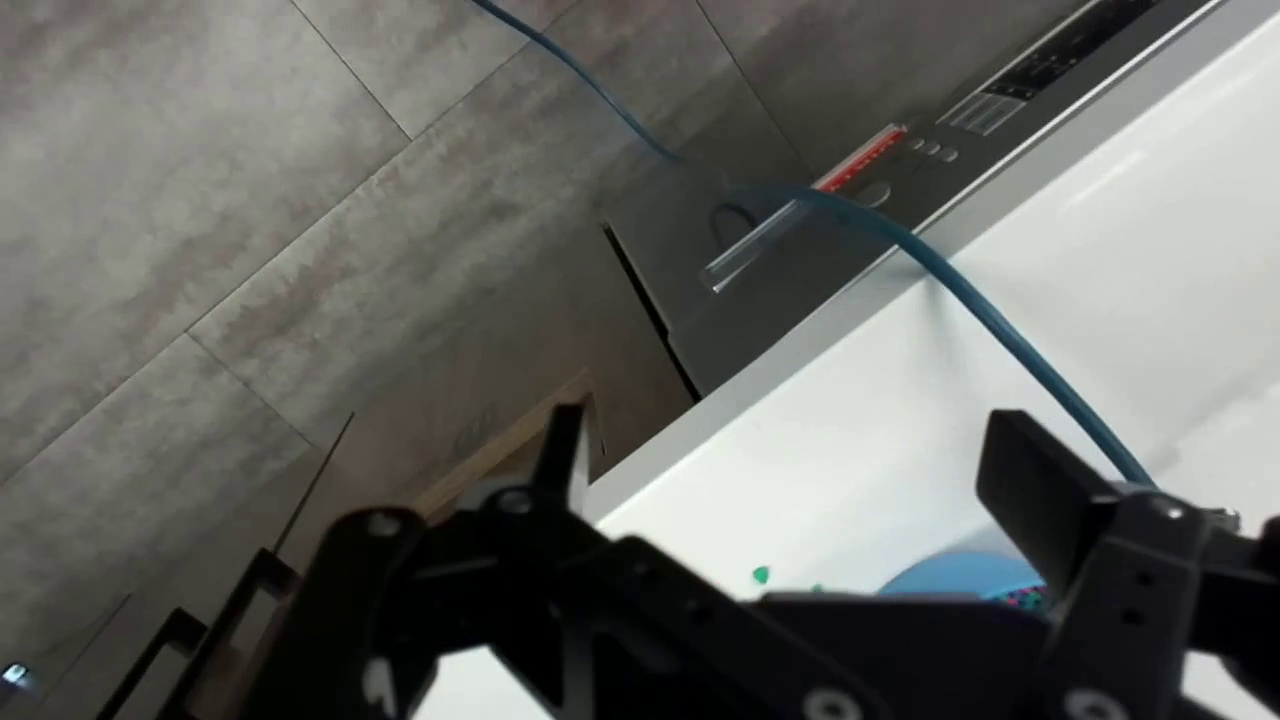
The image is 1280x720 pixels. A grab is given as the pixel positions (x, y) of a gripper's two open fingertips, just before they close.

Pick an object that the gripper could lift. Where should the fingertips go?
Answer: [[994, 384], [1050, 340]]

